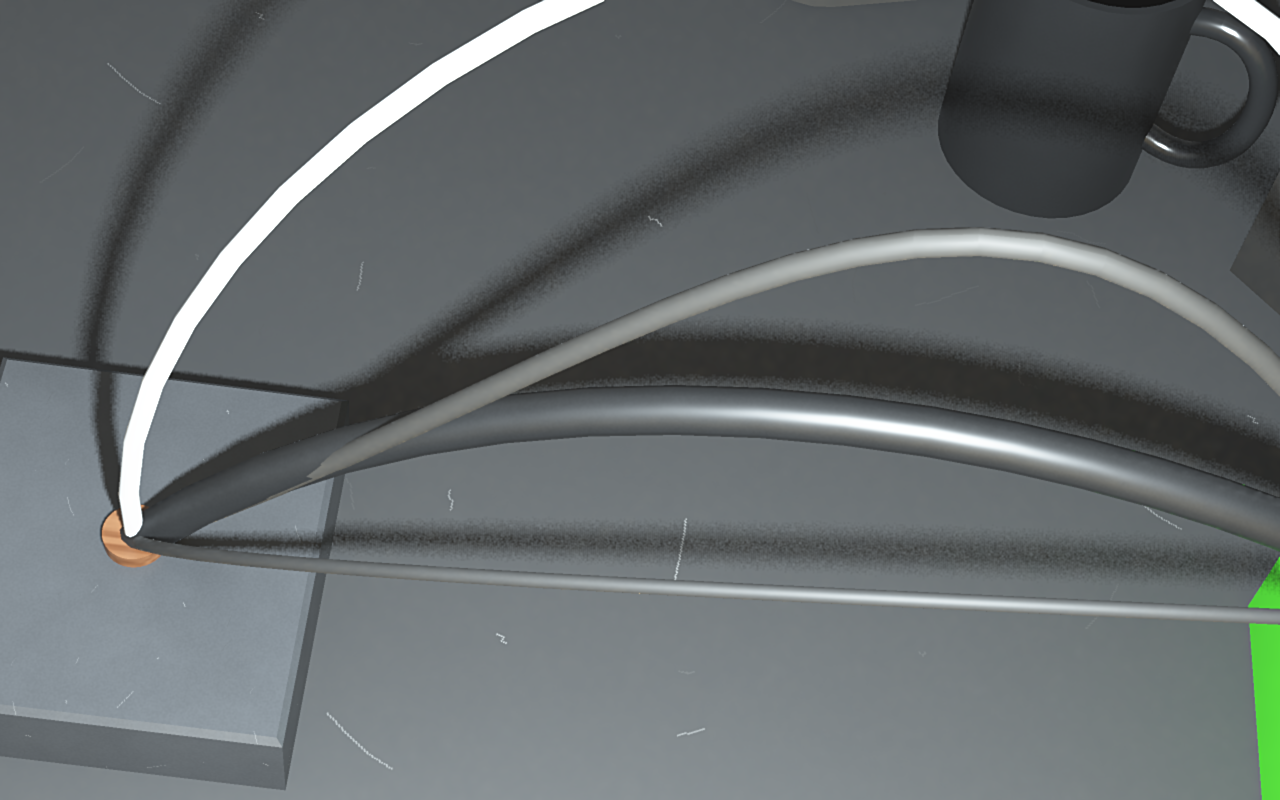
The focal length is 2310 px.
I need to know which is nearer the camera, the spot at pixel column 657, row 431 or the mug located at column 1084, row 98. spot at pixel column 657, row 431
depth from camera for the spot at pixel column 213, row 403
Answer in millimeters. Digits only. 733
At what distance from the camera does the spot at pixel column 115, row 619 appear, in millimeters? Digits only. 688
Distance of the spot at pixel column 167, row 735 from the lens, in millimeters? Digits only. 672
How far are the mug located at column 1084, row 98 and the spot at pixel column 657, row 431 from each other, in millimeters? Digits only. 264
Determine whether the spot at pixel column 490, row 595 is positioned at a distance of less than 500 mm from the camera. no
